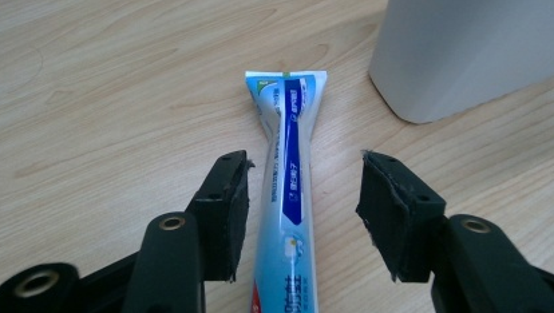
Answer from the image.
**Question:** The tube at (288,198) vs pixel (250,72): is the first one nearer the camera?
**Answer:** Yes.

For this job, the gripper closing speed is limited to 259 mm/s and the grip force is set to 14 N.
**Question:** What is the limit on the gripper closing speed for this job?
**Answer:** The gripper closing speed is limited to 259 mm/s.

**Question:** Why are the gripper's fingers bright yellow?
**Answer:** They are black, not yellow.

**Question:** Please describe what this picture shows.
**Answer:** A blue and white tube lies on a light wood-grain surface between two black gripper fingers, with part of a plain pale grey or white object at the upper right.

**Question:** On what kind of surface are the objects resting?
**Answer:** A light wood-grain surface.

**Question:** The box at (460,51) — depth, in centimeters?
**Answer:** 14.9

